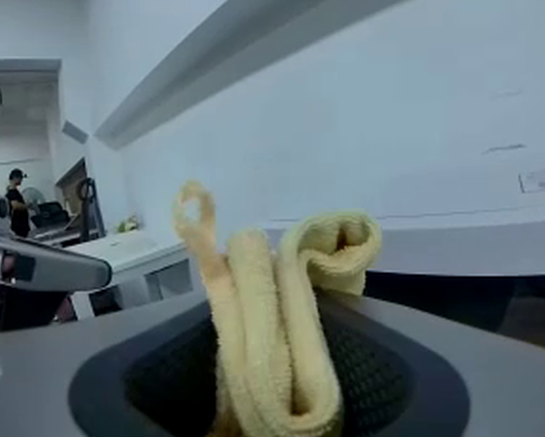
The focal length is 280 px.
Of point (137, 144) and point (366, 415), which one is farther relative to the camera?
point (137, 144)

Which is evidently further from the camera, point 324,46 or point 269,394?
point 324,46

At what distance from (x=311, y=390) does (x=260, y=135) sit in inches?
32.91

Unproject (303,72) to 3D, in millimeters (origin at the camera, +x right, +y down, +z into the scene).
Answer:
(83, -379, 681)

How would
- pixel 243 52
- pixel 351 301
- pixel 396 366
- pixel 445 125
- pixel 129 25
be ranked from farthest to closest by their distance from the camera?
1. pixel 129 25
2. pixel 243 52
3. pixel 445 125
4. pixel 351 301
5. pixel 396 366

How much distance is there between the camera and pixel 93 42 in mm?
1473

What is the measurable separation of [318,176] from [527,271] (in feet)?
2.04

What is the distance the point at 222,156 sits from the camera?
1.03 meters

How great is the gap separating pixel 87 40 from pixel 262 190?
75.01 inches

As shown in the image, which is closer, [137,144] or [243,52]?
[243,52]

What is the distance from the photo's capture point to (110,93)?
53.59 inches

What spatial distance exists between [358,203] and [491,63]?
0.42 meters

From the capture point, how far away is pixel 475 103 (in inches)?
17.18

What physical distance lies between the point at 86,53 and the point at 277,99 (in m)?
1.94

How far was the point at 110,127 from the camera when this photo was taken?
169.5 cm

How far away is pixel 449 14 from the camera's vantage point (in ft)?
1.32

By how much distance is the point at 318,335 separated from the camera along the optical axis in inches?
3.61

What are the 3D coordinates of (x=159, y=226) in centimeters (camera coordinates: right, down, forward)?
(-65.0, 5.8, 162.4)

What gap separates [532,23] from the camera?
312 millimetres

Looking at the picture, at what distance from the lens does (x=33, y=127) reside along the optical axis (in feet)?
13.81

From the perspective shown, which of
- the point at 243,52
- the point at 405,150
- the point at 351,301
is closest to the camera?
the point at 351,301

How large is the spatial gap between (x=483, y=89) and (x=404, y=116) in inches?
6.67

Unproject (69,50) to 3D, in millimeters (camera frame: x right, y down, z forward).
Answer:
(-1562, -1185, 1643)
